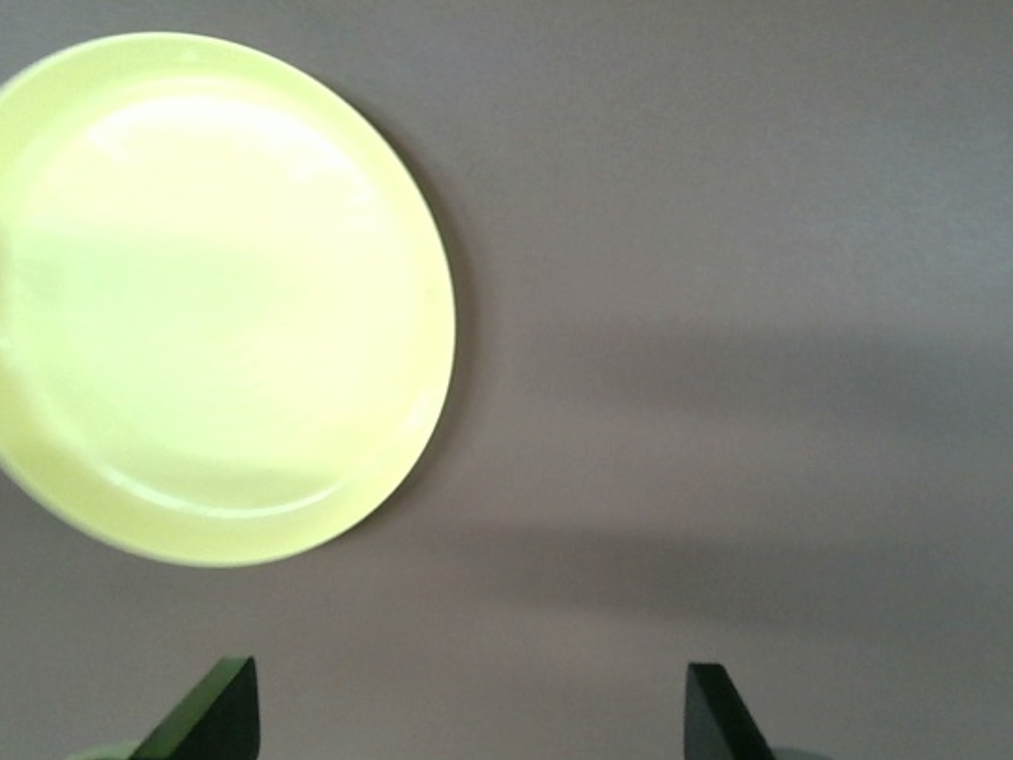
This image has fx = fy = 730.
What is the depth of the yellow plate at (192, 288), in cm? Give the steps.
True size ~ 18.5 cm
Edges: (190, 36), (190, 562)
Size in pixels = 562 - 36 = 526 px
Distance = focal length * true size / size in pixels = 730 * 18.5 / 526 = 25.7 cm
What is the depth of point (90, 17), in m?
0.244
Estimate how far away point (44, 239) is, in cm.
25.6
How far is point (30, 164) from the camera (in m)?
0.246
